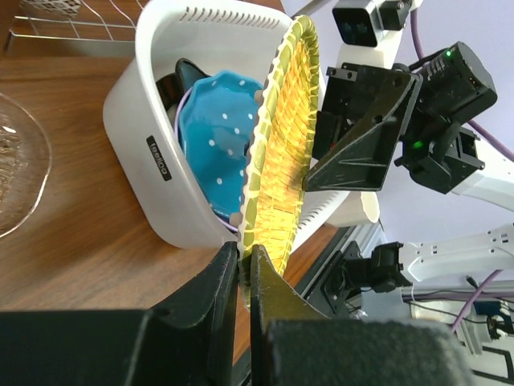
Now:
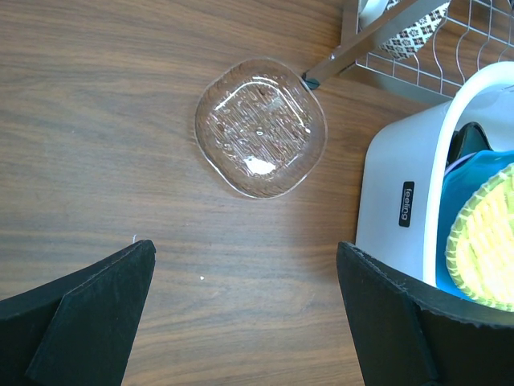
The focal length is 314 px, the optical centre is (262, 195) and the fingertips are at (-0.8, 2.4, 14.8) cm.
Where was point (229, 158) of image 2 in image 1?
out of view
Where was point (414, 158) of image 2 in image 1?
[141, 112]
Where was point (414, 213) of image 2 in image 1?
[168, 163]
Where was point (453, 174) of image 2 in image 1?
[184, 111]
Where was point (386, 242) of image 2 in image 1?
[166, 201]
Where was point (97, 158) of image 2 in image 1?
out of view
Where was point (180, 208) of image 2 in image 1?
out of view
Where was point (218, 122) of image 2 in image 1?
out of view
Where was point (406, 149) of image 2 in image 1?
[132, 107]
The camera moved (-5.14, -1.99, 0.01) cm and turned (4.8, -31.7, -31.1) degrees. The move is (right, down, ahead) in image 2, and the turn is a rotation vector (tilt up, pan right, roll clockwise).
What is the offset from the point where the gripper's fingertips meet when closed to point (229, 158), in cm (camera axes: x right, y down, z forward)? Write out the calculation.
Same point in image 1: out of view, so can't triangulate
Depth ≈ 34.9 cm
Right of the camera = (x − centre x) × depth / focal length = (229 − 262) × 34.9 / 314 = -3.7 cm
Down from the camera = (y − centre y) × depth / focal length = (158 − 195) × 34.9 / 314 = -4.1 cm
From the fingertips = (right, down, depth) − fingertips = (-3.7, -4.1, 34.9) − (-0.8, 2.4, 14.8) = (-2.9, -6.5, 20.1) cm
Between the fingers? no
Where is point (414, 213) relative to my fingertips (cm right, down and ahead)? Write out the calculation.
Same point in image 1: (168, 163)
Lens distortion: small
Corrected for the turn = (168, 163) rotated by (-4.8, 31.7, 31.1) degrees = (361, 192)
Disparity in x = 361 − 414 = -53 px
Pixels from centre = 361 − 262 = 99 px
Depth = (focal length × move right − pixels from centre × move ahead) / disparity = (314 × (-5.14) − 99 × 0.01) / (-53) = (-1613.96 − 0.99) / (-53) = -1614.95 / (-53) = 30.5 cm
Right of the camera ≈ 14.9 cm
Down from the camera ≈ 1.7 cm
From the fingertips = (right, down, depth) − fingertips = (14.9, 1.7, 30.5) − (-0.8, 2.4, 14.8) = (15.7, -0.7, 15.7) cm
Between the fingers? no
